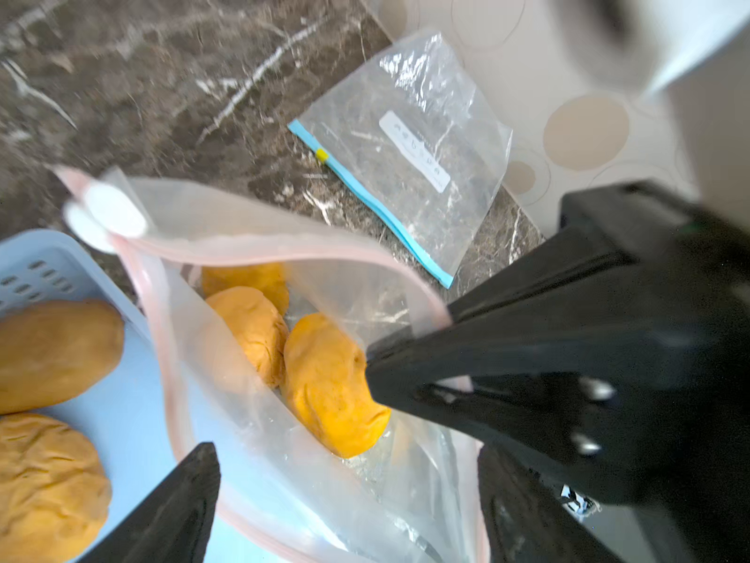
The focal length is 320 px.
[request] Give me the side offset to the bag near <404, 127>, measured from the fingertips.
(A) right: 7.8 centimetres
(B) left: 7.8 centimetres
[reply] (A)
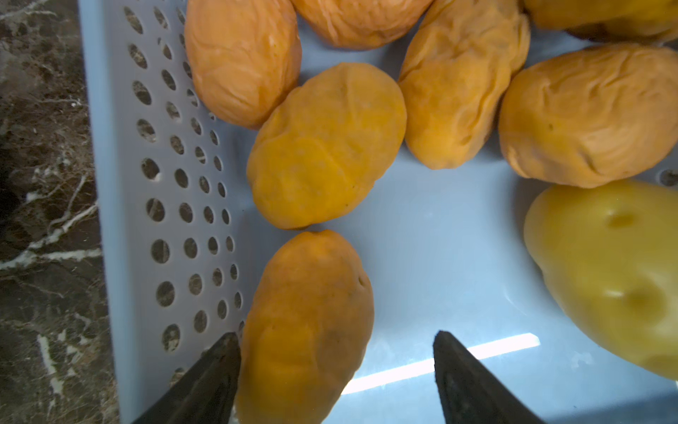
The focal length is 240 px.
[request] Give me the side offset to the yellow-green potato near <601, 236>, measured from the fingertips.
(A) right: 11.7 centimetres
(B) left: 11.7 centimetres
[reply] (A)
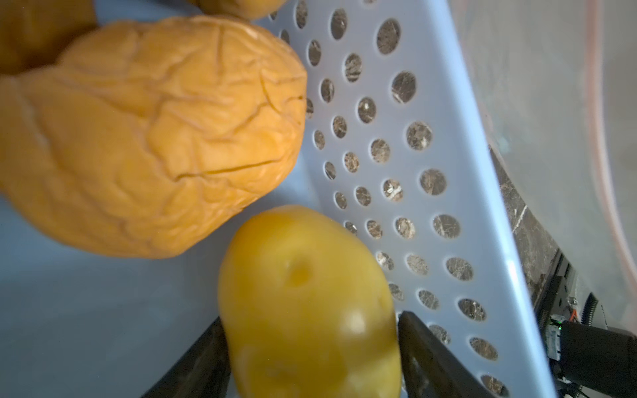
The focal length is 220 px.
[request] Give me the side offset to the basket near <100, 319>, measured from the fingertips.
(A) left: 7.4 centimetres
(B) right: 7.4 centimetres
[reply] (A)
